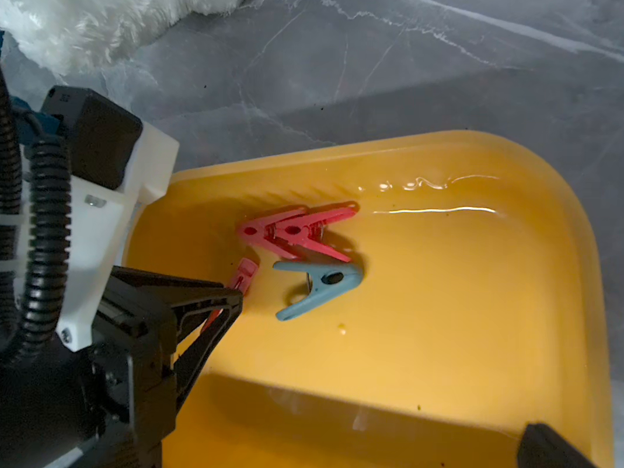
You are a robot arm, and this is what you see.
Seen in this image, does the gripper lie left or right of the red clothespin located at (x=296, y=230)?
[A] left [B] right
[B]

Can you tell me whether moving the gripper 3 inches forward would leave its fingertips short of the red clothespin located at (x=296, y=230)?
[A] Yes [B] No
[A]

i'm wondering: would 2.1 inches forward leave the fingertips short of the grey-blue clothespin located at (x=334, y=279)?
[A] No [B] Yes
[B]

